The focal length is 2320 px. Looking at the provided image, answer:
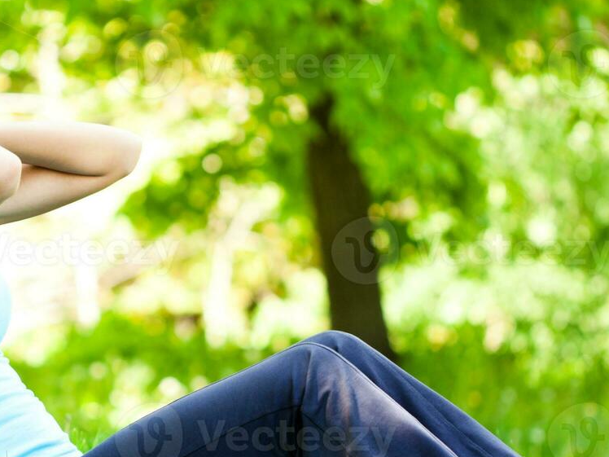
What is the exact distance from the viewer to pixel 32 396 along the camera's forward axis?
584 cm

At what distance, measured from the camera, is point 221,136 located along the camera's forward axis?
18680 mm

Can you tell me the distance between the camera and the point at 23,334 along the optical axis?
25.0 metres

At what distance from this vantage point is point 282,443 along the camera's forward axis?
202 inches

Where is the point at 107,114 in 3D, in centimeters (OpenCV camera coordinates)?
(-212, -123, 2498)

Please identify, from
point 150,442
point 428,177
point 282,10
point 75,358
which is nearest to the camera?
point 150,442

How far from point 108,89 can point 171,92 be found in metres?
3.38

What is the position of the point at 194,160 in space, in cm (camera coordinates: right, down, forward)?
(-81, -51, 1720)

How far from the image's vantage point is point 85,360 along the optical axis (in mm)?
19685

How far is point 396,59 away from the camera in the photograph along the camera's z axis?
43.2ft

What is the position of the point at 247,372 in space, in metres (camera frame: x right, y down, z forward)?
(-0.13, 0.32, 5.20)

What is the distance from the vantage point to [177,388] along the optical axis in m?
16.2

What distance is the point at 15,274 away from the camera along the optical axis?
29.6 meters

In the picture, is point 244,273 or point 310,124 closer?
point 310,124

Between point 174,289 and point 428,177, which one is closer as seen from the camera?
point 428,177

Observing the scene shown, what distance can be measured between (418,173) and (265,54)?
4.36 feet

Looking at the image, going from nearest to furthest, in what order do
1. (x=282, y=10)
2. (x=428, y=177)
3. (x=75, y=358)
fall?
(x=282, y=10)
(x=428, y=177)
(x=75, y=358)

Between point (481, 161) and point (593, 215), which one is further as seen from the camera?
point (593, 215)

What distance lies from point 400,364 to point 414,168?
3.52 meters

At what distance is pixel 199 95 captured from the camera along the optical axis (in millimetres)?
23774

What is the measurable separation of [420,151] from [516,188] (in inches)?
216

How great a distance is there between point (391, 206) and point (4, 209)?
11563 mm

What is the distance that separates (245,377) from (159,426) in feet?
0.78
